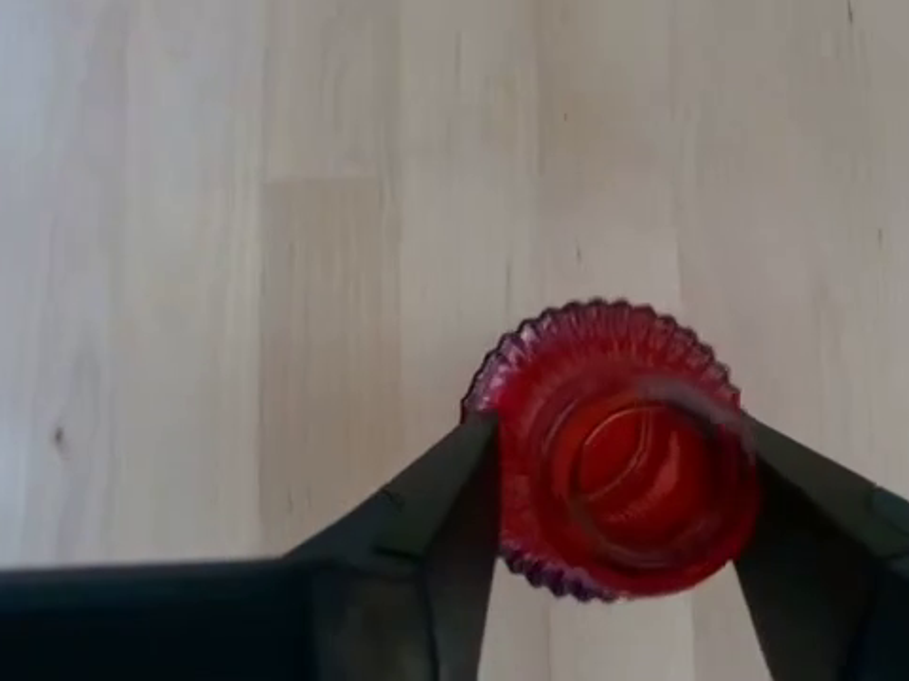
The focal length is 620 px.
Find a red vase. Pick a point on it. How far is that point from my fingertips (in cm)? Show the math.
Where the fingertips would meet: pixel (607, 447), depth: about 10.9 cm
Red vase: pixel (629, 479), depth: about 8.9 cm
Ahead = object depth - fingertip depth = 8.9 - 10.9 = -2.0 cm
Right of the fingertips: about 0.1 cm
Down from the fingertips: about 0.1 cm
Straight-line distance = sqrt(ahead^2 + right^2 + down^2) = sqrt((-2.0)^2 + 0.1^2 + 0.1^2) = 2.0 cm
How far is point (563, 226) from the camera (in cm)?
20.9
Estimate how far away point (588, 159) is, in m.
0.211
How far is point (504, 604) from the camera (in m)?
0.198
